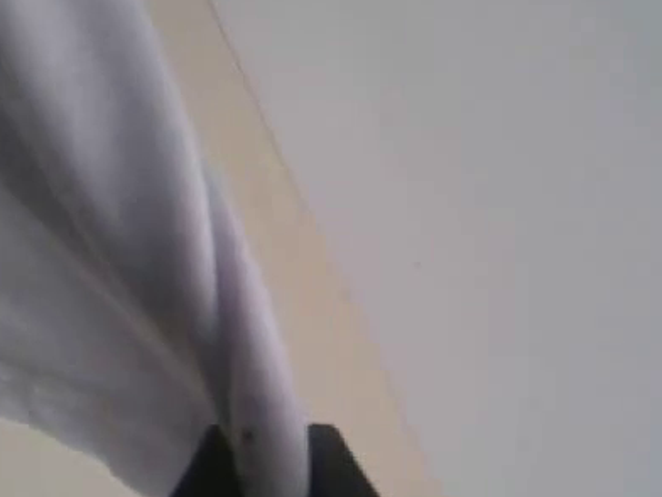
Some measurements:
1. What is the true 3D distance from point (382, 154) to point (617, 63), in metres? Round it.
0.17
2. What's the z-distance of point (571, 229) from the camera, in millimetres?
485
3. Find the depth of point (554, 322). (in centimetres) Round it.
52
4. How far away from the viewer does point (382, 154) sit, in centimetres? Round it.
56
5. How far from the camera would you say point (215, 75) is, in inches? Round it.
23
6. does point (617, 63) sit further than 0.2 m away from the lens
Yes
